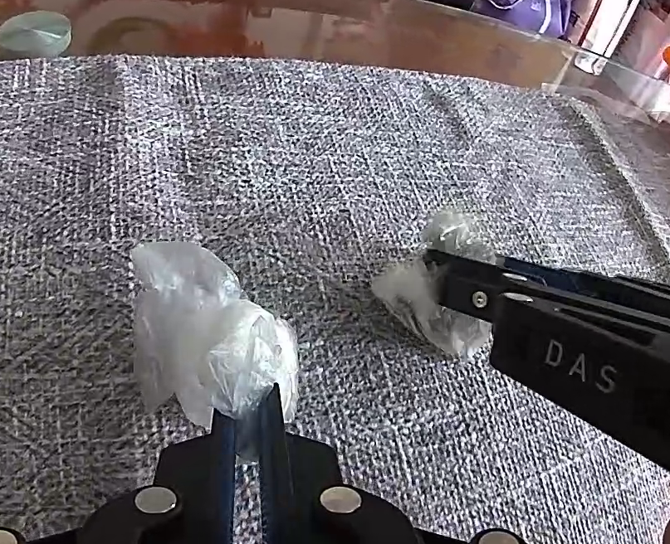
Looking through the camera, the spot at (142, 517) is about 2.6 inches away.
The camera is separated from the spot at (405, 289) by 6.9 inches.
The distance between the lens and the spot at (43, 510) is 4.4 inches.
Looking at the spot at (429, 74) and the spot at (339, 531), the camera sits closer to the spot at (339, 531).
